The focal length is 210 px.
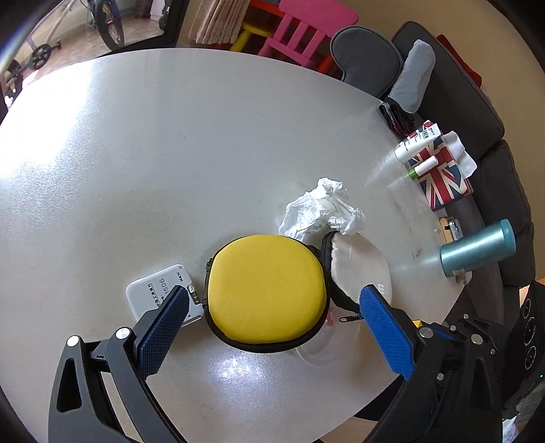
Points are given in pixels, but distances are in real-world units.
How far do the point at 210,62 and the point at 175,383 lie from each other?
14.87 inches

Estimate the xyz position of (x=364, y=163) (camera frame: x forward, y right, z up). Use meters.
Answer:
(0.276, 0.131, 0.099)

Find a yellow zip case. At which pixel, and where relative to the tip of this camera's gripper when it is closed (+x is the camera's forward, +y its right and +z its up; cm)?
[266, 290], offset (-1.7, -0.5, 0.2)

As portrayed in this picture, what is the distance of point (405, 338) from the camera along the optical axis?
62 millimetres

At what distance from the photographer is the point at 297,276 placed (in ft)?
0.387

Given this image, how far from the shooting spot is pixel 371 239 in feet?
0.738

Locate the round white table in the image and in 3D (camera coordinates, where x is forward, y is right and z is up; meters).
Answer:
[170,170], at (0.155, -0.088, 0.050)

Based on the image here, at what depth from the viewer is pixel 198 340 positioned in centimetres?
12.3

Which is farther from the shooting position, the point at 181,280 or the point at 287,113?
the point at 287,113

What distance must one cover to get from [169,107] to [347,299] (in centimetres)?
24.5

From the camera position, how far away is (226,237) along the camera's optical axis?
0.515ft

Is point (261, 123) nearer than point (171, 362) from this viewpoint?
No

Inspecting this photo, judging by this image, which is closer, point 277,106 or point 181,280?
point 181,280

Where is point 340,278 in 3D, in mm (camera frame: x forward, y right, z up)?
(143, 47, -34)

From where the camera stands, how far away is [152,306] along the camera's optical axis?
0.367 ft

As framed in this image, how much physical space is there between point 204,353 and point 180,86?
0.277 meters

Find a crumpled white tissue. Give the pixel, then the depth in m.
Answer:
[322, 210], 0.168 m

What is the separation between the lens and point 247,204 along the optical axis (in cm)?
17.4

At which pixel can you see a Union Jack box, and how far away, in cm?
(439, 170), 30.5 cm

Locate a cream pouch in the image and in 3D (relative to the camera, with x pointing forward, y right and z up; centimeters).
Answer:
(361,266), at (16.5, 7.3, -3.0)

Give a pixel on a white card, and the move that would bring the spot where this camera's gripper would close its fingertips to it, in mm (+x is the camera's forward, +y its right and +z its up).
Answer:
(153, 290), offset (-15, -79, -4)

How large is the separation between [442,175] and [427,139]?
83 millimetres

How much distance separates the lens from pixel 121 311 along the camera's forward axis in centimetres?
10.6
